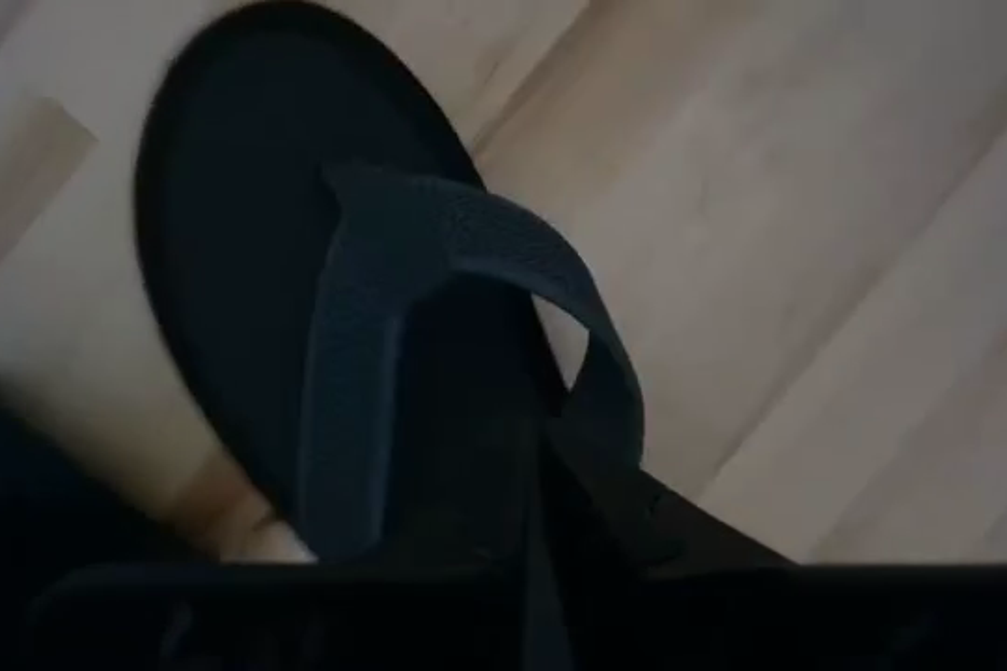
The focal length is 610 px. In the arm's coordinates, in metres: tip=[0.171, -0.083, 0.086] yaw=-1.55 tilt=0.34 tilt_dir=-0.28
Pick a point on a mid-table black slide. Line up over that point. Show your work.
Mid-table black slide: pixel (273, 146)
Going straight down, the gripper lands at: (484, 396)
Error right in the image ≈ -0.062 m
Error up in the image ≈ 0.075 m
Image right, in the arm's axes = (cos(yaw), sin(yaw)) = (cos(-1.55), sin(-1.55)) = (0.021, -1.000)
Image up, in the arm's axes = (-sin(yaw), cos(yaw)) = (1.000, 0.021)
Move = error right × image right + error up × image up = -0.062 × (0.021, -1.000) + 0.075 × (1.000, 0.021) = (0.074, 0.064) m
Goal = tip + move = (0.171, -0.083) + (0.074, 0.064) = (0.245, -0.019) m
Length of the move = √(0.074² + 0.064²) = 0.098 m
Lined up already (within 0.02 m)? 0.098 ≥ 0.02, so no
